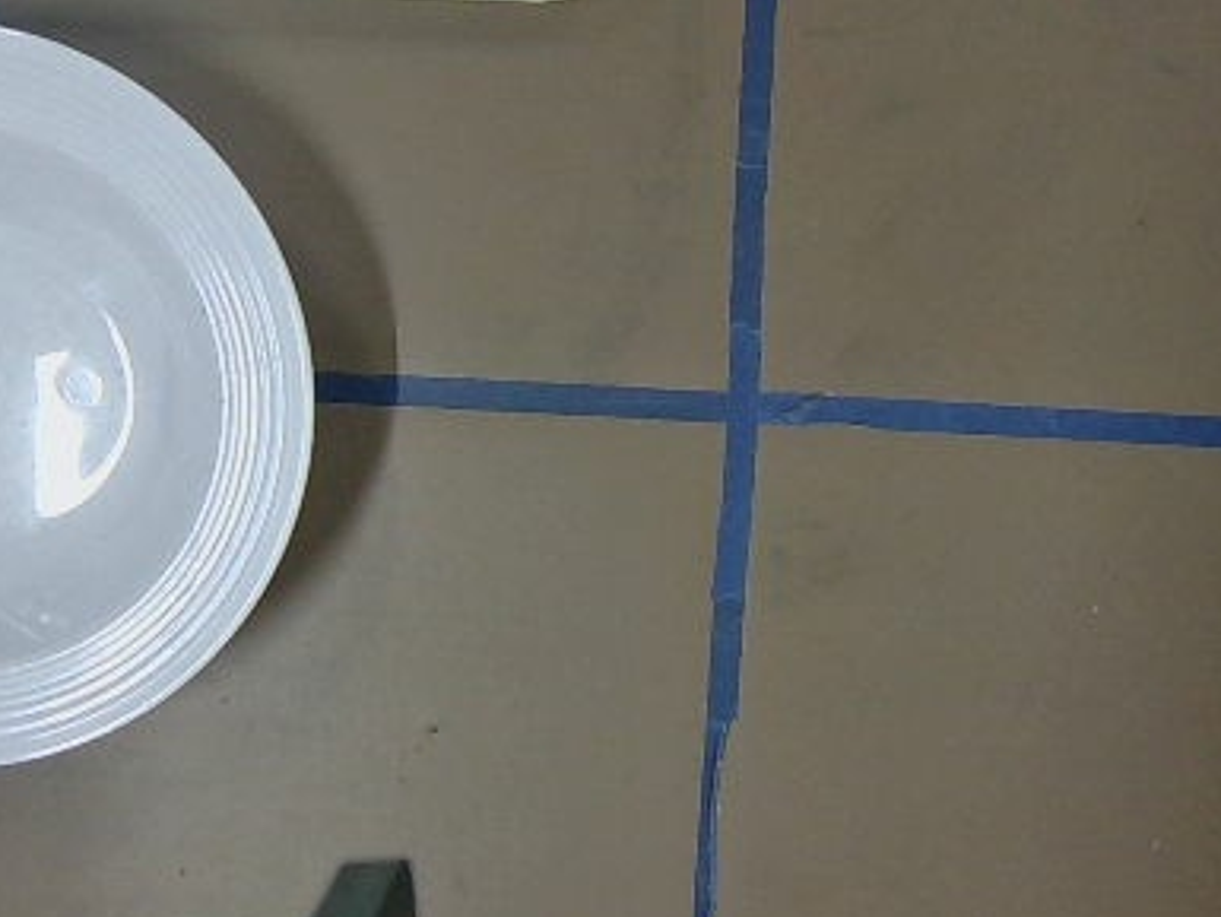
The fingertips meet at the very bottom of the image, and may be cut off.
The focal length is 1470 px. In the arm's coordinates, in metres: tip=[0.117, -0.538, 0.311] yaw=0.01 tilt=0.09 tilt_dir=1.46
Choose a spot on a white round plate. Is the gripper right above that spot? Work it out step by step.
White round plate: at (20, 360)
Where the gripper would land: (781, 525)
Offset right in the image ≈ -0.238 m
Offset up in the image ≈ 0.057 m
Image right, in the arm's axes = (cos(yaw), sin(yaw)) = (cos(0.01), sin(0.01)) = (1.000, 0.010)
Image up, in the arm's axes = (-sin(yaw), cos(yaw)) = (-0.010, 1.000)
Move = offset right × image right + offset up × image up = -0.238 × (1.000, 0.010) + 0.057 × (-0.010, 1.000) = (-0.239, 0.055) m
Target = tip + move = (0.117, -0.538) + (-0.239, 0.055) = (-0.122, -0.483) m
Length of the move = √((-0.239)² + 0.055²) = 0.245 m
Lined up (within 0.02 m)? 0.245 ≥ 0.02, so no
